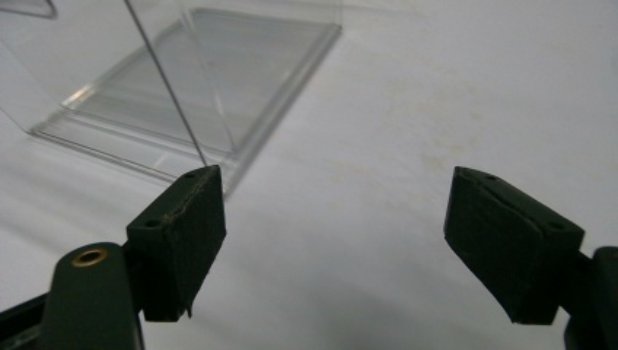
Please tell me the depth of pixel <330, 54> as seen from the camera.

Close to 24.8 cm.

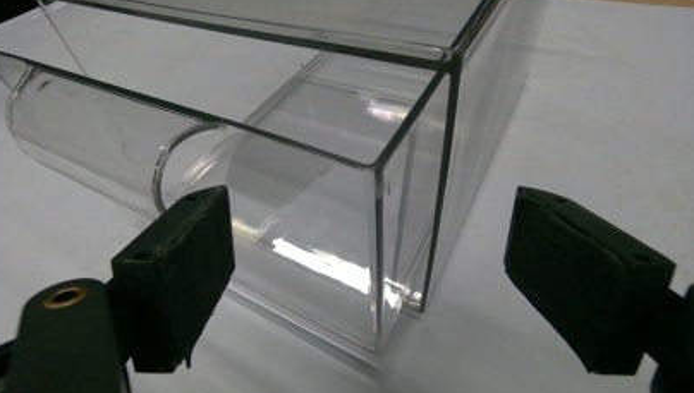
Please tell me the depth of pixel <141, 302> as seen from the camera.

Close to 6.4 cm.

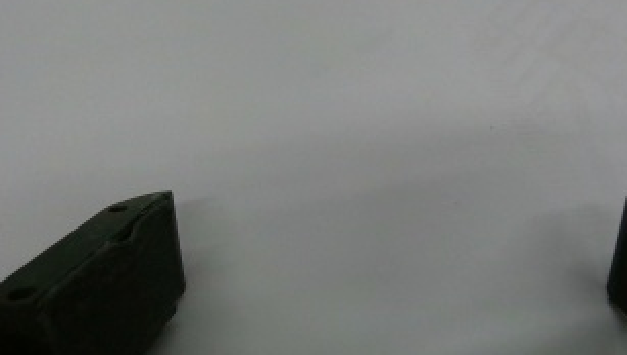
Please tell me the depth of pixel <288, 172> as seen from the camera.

Close to 12.9 cm.

